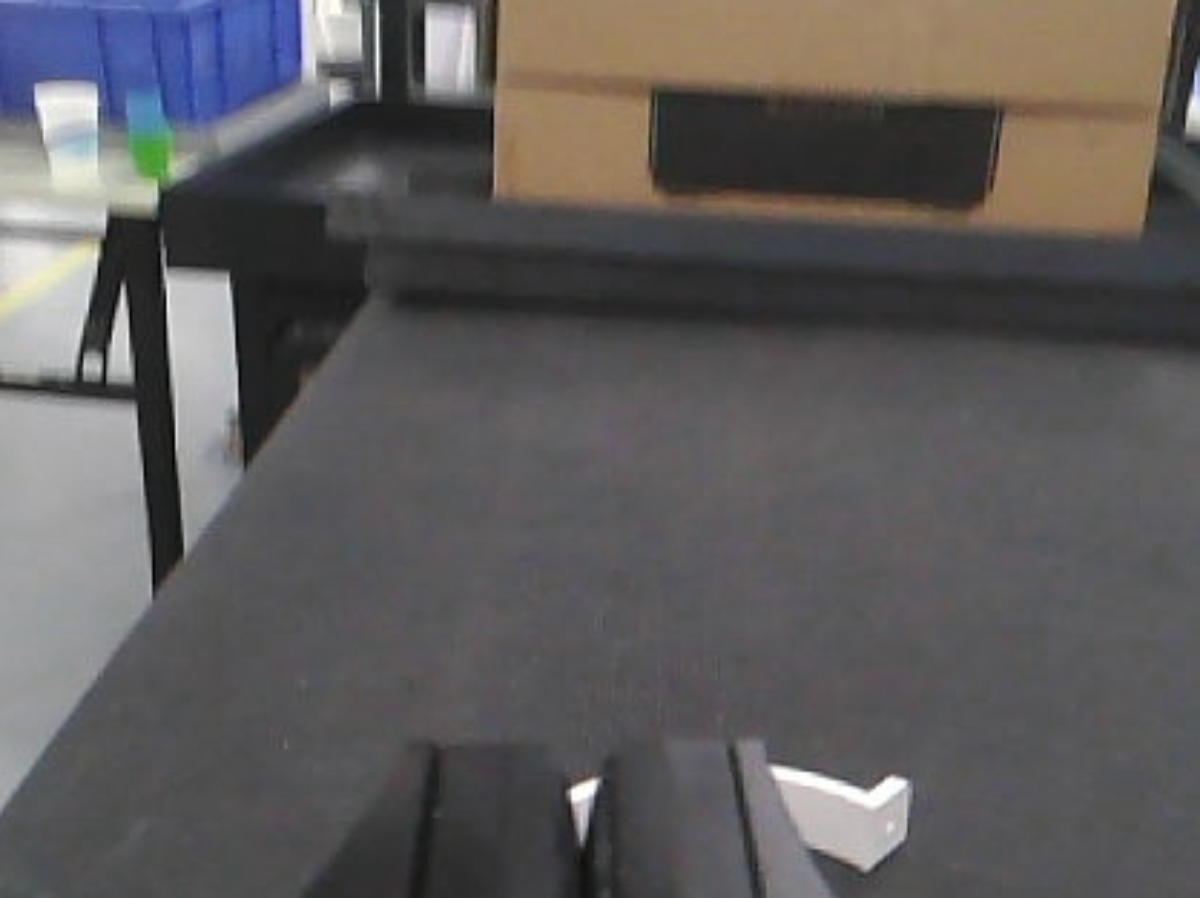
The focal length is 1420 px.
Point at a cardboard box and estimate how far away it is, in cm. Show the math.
Pixel: (813, 58)
Edges: (499, 42), (1164, 77)
Span in pixels = √((1164 - 499)² + (77 - 42)²) = 666 px
Physical span ≈ 46.8 cm
Distance from the camera = focal length · physical span / span in pixels = 1420 · 46.8 / 666 = 99.8 cm
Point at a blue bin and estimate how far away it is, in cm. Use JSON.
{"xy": [202, 24], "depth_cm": 174.9}
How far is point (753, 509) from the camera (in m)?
0.75
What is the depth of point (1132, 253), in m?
1.00
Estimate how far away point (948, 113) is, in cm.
101.3
